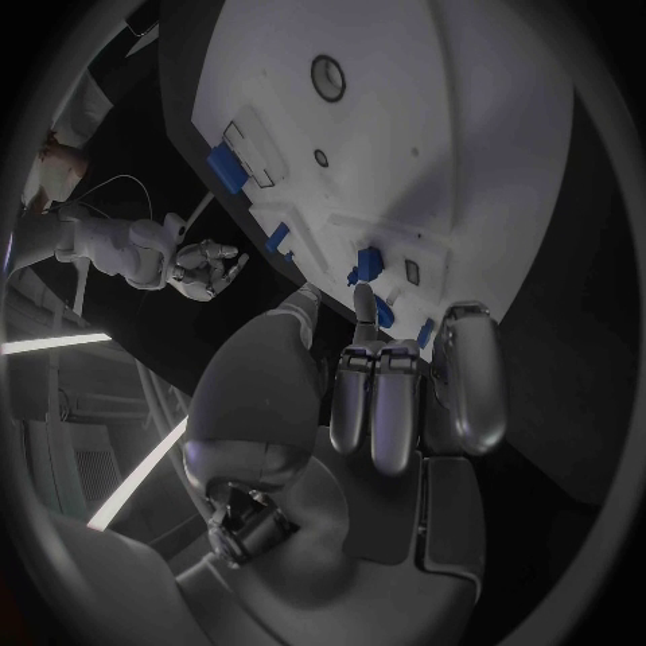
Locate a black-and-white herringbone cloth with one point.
I can't tell, because I don't see any black-and-white herringbone cloth.
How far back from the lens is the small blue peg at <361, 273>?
15.5 cm.
